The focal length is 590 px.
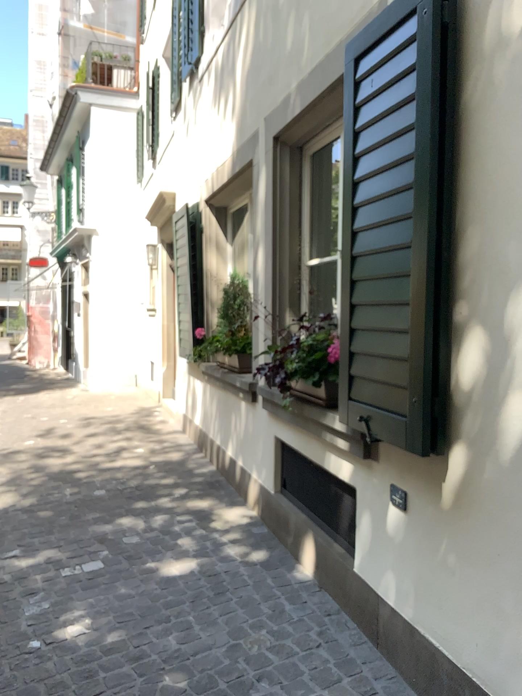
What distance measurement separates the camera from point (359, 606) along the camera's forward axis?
250 cm

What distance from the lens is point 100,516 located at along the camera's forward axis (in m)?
3.97

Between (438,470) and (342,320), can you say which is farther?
(342,320)

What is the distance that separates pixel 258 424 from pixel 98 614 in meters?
1.55

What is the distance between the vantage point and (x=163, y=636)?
2498 mm

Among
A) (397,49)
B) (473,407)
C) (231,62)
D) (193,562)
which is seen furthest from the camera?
(231,62)

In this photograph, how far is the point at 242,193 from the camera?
4719mm

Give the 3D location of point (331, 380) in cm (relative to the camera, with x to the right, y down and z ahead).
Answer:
(33, 16, 276)

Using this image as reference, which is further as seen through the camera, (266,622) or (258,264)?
(258,264)

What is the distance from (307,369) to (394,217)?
1066 millimetres

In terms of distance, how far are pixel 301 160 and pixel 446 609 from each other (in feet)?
8.54

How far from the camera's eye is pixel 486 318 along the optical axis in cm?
172

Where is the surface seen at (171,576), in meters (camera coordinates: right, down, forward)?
(-0.47, 1.20, 3.06)

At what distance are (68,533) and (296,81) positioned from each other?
299cm

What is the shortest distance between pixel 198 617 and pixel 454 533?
4.37 ft

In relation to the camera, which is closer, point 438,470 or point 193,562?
point 438,470

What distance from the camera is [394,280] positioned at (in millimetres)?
2031

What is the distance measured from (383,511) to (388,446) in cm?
27

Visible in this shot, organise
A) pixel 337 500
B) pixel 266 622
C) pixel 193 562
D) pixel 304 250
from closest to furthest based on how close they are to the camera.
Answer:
pixel 266 622 < pixel 337 500 < pixel 193 562 < pixel 304 250

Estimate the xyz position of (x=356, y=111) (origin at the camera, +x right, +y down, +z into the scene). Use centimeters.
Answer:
(36, -90, 225)

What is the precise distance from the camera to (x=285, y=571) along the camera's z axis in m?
3.10

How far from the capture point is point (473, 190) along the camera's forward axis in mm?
1774

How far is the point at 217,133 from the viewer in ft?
15.7
